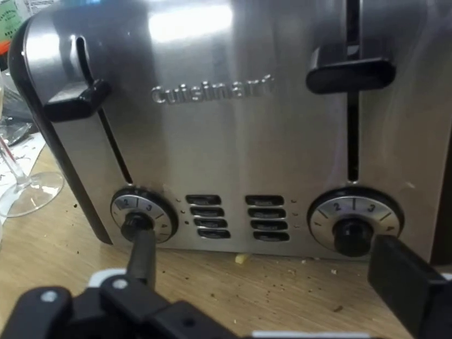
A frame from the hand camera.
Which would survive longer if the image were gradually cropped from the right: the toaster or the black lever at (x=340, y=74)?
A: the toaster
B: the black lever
A: the toaster
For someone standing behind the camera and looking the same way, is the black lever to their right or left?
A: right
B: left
A: right
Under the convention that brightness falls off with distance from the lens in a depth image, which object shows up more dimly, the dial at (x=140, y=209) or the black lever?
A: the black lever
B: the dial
B: the dial
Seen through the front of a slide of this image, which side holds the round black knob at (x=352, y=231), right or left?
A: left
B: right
B: right
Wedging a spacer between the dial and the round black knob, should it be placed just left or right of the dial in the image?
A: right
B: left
A: right
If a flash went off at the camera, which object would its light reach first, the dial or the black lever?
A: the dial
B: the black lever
B: the black lever
